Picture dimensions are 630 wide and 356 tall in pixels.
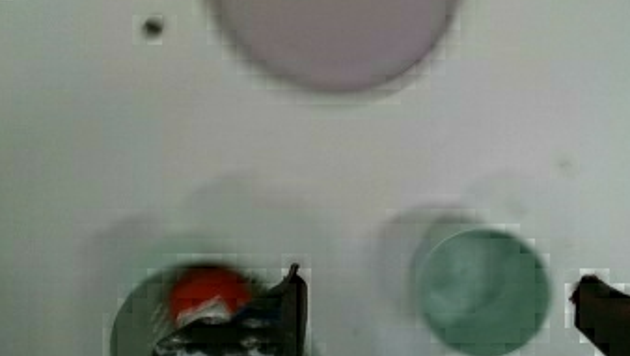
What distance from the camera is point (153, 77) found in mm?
559

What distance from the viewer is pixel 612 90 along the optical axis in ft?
1.842

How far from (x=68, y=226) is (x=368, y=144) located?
30.0 cm

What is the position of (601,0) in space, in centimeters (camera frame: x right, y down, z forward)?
(28.1, -17.4, 56.3)

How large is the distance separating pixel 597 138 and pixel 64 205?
522mm

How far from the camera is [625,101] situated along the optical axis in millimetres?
561

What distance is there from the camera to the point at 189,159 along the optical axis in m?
0.565

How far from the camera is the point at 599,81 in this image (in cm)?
56.2

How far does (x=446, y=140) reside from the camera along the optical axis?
0.563m

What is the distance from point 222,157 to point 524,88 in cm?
30.4

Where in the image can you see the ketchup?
(204, 293)

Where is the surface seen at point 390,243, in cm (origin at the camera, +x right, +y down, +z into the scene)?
(7.5, 6.4, 56.5)

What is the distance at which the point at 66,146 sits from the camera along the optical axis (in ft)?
1.838

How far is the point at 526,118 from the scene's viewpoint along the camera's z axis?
562mm

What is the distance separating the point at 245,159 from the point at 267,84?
2.98 inches
